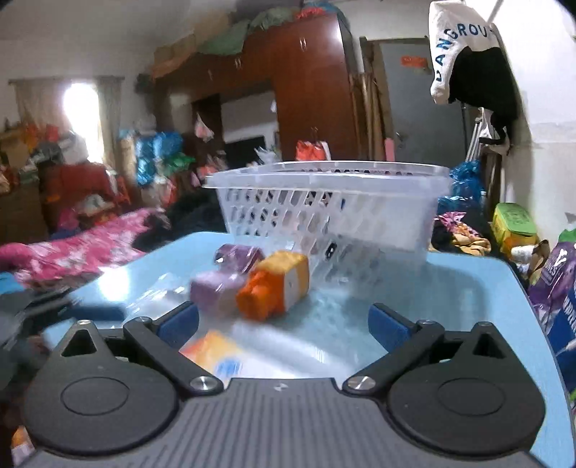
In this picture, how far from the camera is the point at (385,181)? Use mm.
~194 mm.
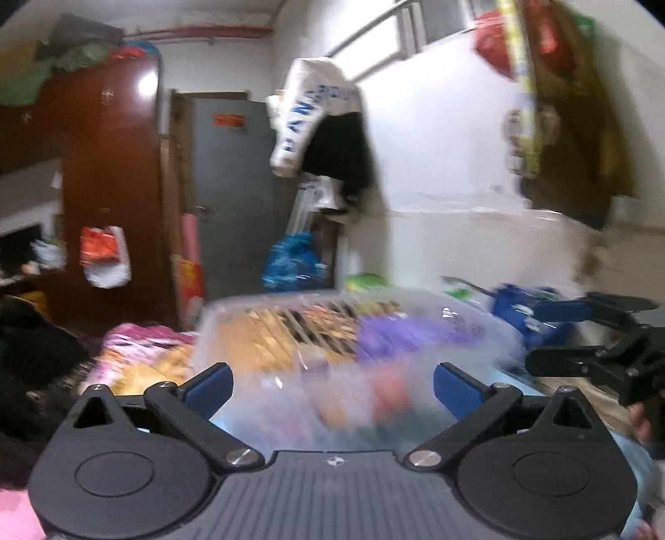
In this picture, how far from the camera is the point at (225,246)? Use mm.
~2475 mm.
